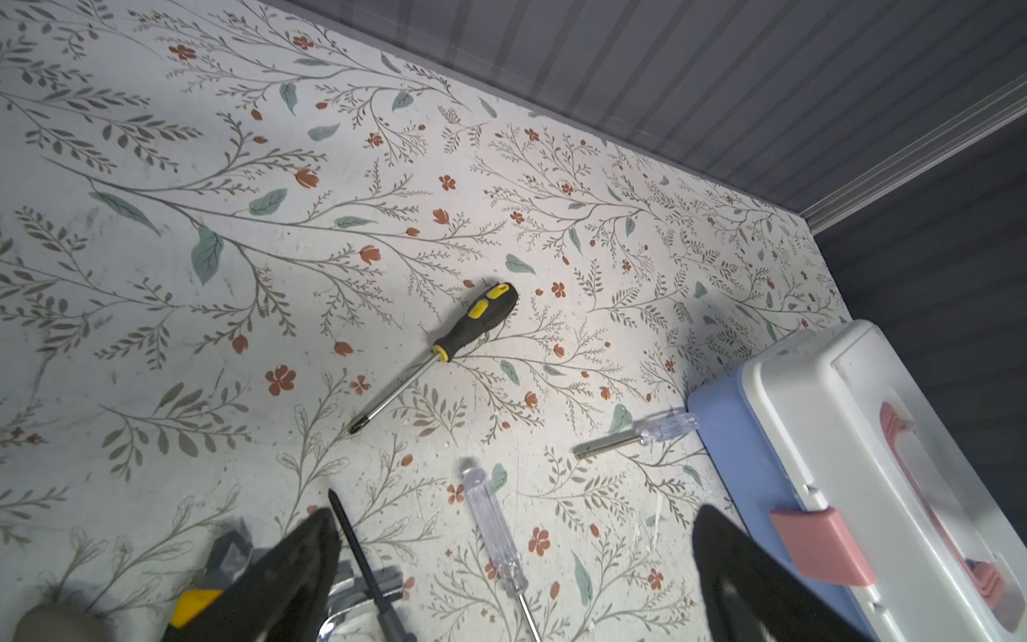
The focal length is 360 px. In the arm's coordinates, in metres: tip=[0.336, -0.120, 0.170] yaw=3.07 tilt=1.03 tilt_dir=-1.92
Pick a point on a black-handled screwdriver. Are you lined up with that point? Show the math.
Black-handled screwdriver: pixel (490, 308)
Where the gripper would land if it went straight down: (403, 533)
Error right in the image ≈ 0.042 m
Error up in the image ≈ 0.142 m
Image right, in the arm's axes = (cos(yaw), sin(yaw)) = (cos(3.07), sin(3.07)) = (-0.997, 0.072)
Image up, in the arm's axes = (-sin(yaw), cos(yaw)) = (-0.072, -0.997)
Move = error right × image right + error up × image up = 0.042 × (-0.997, 0.072) + 0.142 × (-0.072, -0.997) = (-0.052, -0.139) m
New position = tip + move = (0.336, -0.120) + (-0.052, -0.139) = (0.284, -0.259) m
Length of the move = √((-0.052)² + (-0.139)²) = 0.148 m
Lined up (within 0.02 m)? 0.148 ≥ 0.02, so no
